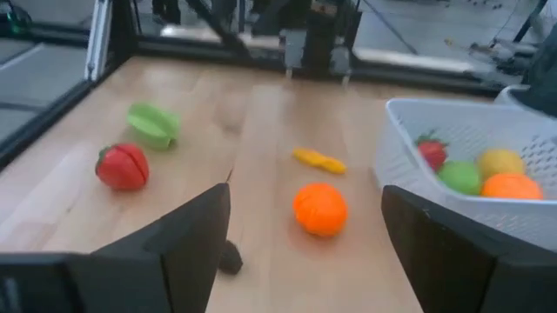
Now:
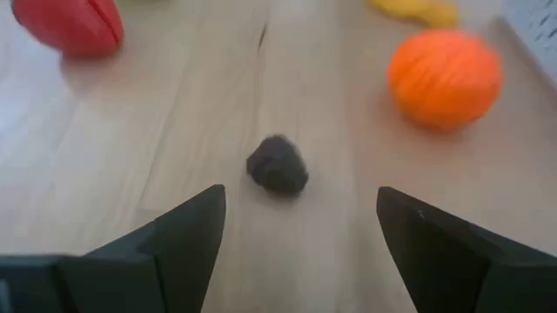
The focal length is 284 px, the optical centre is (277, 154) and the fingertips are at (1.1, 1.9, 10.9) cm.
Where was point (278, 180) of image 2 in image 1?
[225, 265]
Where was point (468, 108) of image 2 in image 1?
[330, 226]
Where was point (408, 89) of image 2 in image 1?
[300, 215]
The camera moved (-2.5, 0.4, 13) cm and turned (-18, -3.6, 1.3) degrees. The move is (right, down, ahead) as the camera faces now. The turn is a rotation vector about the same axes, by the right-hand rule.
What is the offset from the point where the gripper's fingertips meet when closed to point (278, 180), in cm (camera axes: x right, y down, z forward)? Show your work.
In image 1: (225, 265)
Lens distortion: small
With the camera's turn undone = (225, 265) rotated by (18, 3.6, -1.3) degrees = (248, 171)
Disparity in x = 248 - 278 = -30 px
Pixels from centre = 248 - 277 = -29 px
Depth = (focal length × move right - pixels from centre × move ahead) / disparity = (284 × (-2.5) - (-29) × 13) / (-30) = (-710 - (-377)) / (-30) = -333 / (-30) = 11.1 cm
Right of the camera = (x - centre x) × depth / focal length = (278 - 277) × 11.1 / 284 = 0.0 cm
Down from the camera = (y - centre y) × depth / focal length = (180 - 154) × 11.1 / 284 = 1.0 cm
From the fingertips = (right, down, depth) - fingertips = (0.0, 1.0, 11.1) - (1.1, 1.9, 10.9) = (-1.1, -0.9, 0.2) cm
Between the fingers? yes
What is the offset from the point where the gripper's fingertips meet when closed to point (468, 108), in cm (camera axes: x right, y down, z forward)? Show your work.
In image 1: (330, 226)
Lens distortion: small
With the camera's turn undone = (330, 226) rotated by (18, 3.6, -1.3) degrees = (348, 134)
Disparity in x = 348 - 468 = -120 px
Pixels from centre = 348 - 277 = 71 px
Depth = (focal length × move right - pixels from centre × move ahead) / disparity = (284 × (-2.5) - 71 × 13) / (-120) = (-710 - 923) / (-120) = -1633 / (-120) = 13.6 cm
Right of the camera ≈ 9.3 cm
Down from the camera ≈ -2.2 cm
From the fingertips = (right, down, depth) - fingertips = (9.3, -2.2, 13.6) - (1.1, 1.9, 10.9) = (8.2, -4.1, 2.7) cm
Between the fingers? no
